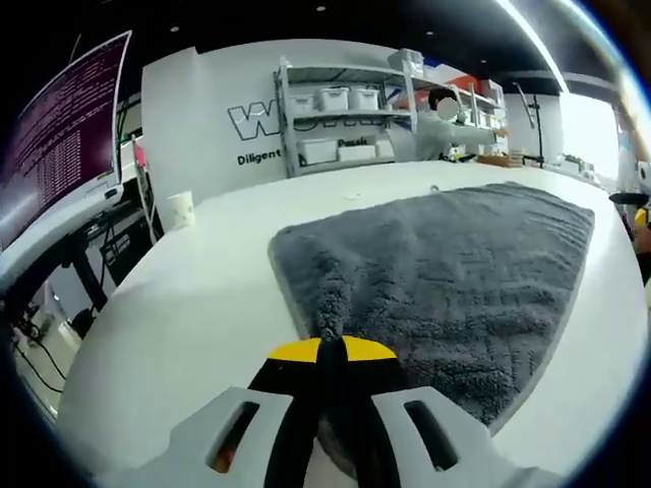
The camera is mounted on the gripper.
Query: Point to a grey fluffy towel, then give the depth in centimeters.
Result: (448, 259), 17.7 cm
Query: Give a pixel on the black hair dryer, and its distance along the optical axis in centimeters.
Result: I don't see a black hair dryer.
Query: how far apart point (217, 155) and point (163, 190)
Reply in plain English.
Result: Around 77.7 cm.
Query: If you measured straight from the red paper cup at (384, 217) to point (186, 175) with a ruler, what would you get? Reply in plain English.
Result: There isn't a red paper cup in this view.
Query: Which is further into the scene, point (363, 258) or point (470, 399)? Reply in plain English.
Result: That's point (363, 258).
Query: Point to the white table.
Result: (193, 296)
